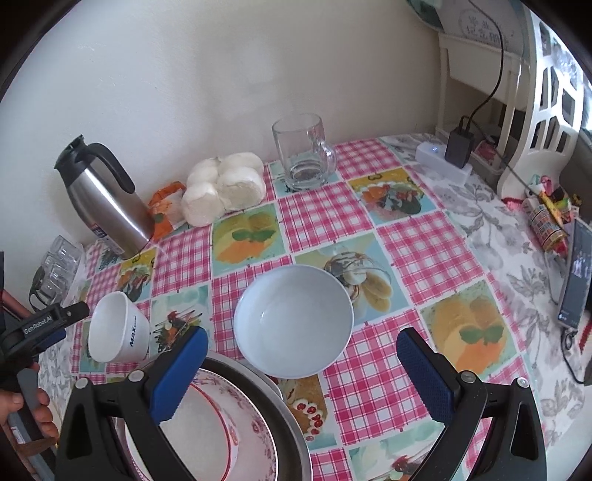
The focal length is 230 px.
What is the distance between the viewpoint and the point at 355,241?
11.82 inches

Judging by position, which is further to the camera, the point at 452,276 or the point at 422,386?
the point at 452,276

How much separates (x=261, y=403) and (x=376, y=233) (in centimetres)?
25.3

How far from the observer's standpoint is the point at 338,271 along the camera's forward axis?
0.927 feet

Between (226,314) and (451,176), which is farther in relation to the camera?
(451,176)

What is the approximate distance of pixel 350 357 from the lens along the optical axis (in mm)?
224

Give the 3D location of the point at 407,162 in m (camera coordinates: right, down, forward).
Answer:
(0.210, -0.191, 0.379)

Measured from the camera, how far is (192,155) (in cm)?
43.3

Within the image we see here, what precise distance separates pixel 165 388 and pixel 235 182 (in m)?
0.317

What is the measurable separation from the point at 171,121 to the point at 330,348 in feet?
1.645

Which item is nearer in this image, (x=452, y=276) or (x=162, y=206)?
(x=452, y=276)

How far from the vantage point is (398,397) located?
188mm

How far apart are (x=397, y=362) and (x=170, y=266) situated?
36.4cm

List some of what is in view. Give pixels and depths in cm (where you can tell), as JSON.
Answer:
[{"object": "metal dish", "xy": [281, 407], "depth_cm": 16.5}, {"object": "orange packet", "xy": [165, 207], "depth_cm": 37.3}, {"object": "red-patterned plate", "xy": [241, 429], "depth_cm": 17.7}, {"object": "glass mug", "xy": [302, 155]}, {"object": "phone", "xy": [575, 281]}, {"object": "pale blue round bowl", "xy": [294, 320], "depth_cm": 23.2}]

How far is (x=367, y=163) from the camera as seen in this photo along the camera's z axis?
39.4cm

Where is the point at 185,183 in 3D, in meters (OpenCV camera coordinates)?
(-0.279, -0.188, 0.479)

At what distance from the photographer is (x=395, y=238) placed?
292mm

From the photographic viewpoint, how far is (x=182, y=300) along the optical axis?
30.3cm
